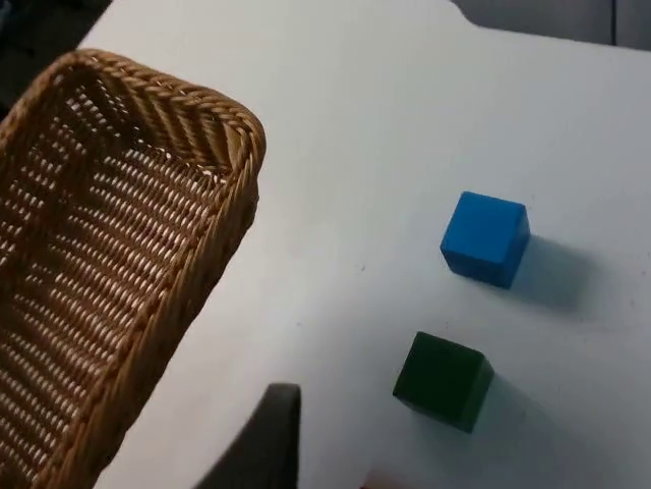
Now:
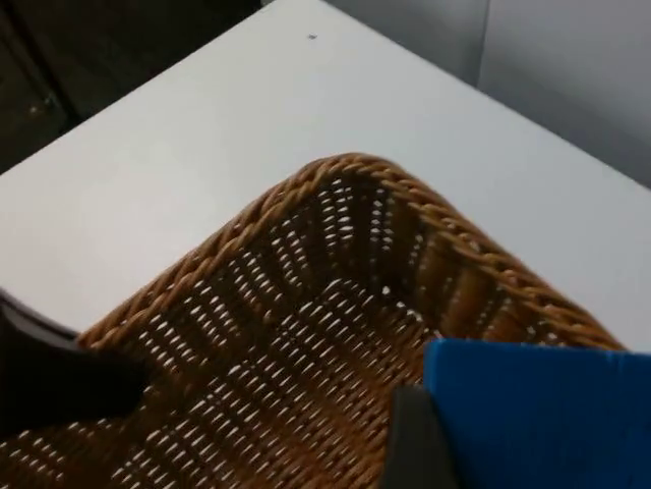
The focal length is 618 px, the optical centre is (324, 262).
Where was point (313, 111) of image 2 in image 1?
[164, 55]
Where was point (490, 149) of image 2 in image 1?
[298, 18]
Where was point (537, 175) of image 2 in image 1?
[336, 21]
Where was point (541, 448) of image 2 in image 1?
out of view
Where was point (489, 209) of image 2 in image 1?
[305, 65]
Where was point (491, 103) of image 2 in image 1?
out of view
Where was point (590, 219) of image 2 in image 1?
[381, 35]
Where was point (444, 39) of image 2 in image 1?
out of view
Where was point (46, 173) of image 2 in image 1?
out of view
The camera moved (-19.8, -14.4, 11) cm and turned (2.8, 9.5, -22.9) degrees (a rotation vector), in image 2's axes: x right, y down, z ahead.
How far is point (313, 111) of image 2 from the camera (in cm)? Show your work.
Match in image 1: (164, 55)
Lens distortion: small
Without the rotation = (164, 55) rotated by (-2.8, -9.5, 22.9) degrees = (148, 11)
Disparity in x = 148 − 313 = -165 px
Pixels from centre = 148 − 324 = -176 px
Depth = (focal length × move right − pixels from centre × move ahead) ÷ disparity = (618 × (-19.8) − (-176) × 11) ÷ (-165) = (-12236.4 − (-1936)) ÷ (-165) = -10300.4 ÷ (-165) = 62.4 cm
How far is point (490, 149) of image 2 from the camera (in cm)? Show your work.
Match in image 1: (298, 18)
Lens distortion: small
Without the rotation = (298, 18) rotated by (-2.8, -9.5, 22.9) degrees = (289, 39)
Disparity in x = 289 − 490 = -201 px
Pixels from centre = 289 − 324 = -35 px
Depth = (focal length × move right − pixels from centre × move ahead) ÷ disparity = (618 × (-19.8) − (-35) × 11) ÷ (-201) = (-12236.4 − (-385)) ÷ (-201) = -11851.4 ÷ (-201) = 59.0 cm
